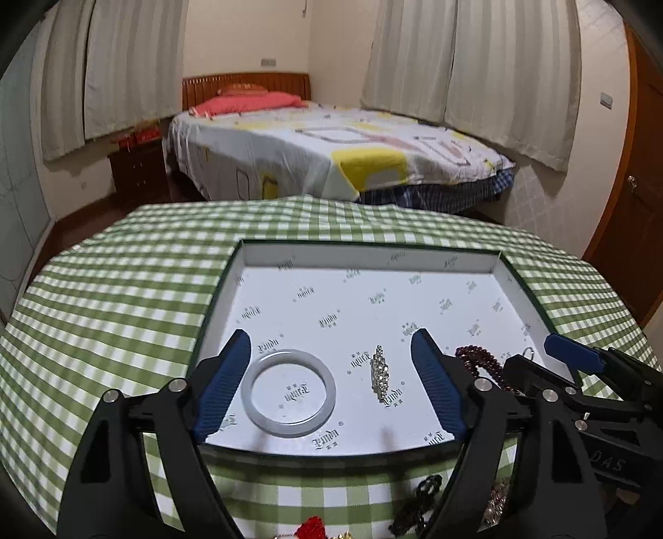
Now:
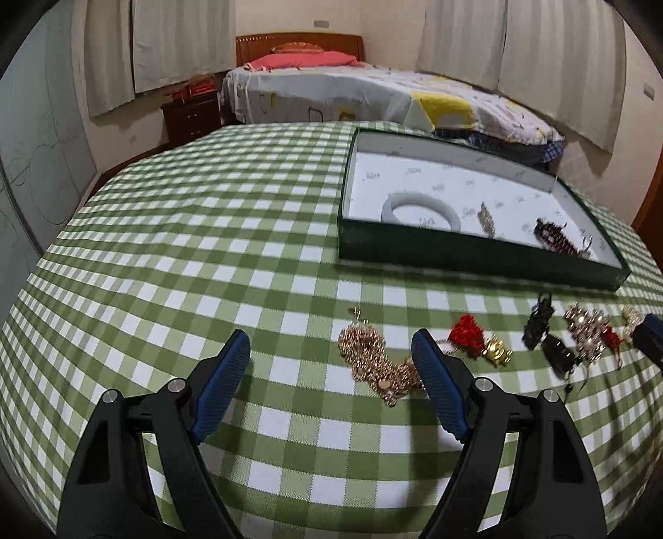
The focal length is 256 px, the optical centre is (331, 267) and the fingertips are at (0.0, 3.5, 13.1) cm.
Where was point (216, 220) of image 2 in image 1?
[114, 351]
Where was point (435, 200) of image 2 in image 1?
[311, 356]
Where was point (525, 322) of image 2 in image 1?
[400, 508]
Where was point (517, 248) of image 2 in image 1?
[385, 455]
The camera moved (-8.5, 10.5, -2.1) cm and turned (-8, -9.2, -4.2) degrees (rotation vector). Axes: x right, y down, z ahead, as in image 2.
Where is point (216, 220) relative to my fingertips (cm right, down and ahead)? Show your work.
Match in image 1: (114, 351)
Lens distortion: too large to triangulate
Depth by eye ≈ 21.1 cm
Right of the camera ≈ -10.3 cm
Down from the camera ≈ -4.3 cm
Offset = (right, down, depth) - fingertips = (-10.3, -4.3, 21.1) - (0.0, 3.5, 13.1) = (-10.3, -7.8, 8.0) cm
Between the fingers? no
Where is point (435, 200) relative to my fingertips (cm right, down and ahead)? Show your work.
Match in image 1: (311, 356)
Lens distortion: too large to triangulate
Depth by eye ≈ 21.8 cm
Right of the camera ≈ 9.7 cm
Down from the camera ≈ -6.3 cm
Offset = (right, down, depth) - fingertips = (9.7, -6.3, 21.8) - (0.0, 3.5, 13.1) = (9.7, -9.8, 8.7) cm
Between the fingers? no
